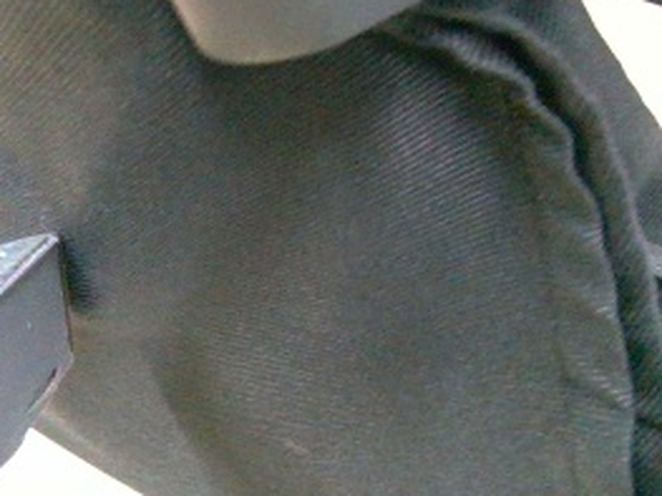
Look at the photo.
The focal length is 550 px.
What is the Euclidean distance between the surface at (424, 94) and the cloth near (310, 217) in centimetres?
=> 2.2 centimetres
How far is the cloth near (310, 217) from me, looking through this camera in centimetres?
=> 7.5 centimetres
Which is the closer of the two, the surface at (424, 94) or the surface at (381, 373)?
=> the surface at (424, 94)
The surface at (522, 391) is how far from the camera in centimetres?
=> 8.3 centimetres
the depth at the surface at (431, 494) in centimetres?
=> 9.6 centimetres
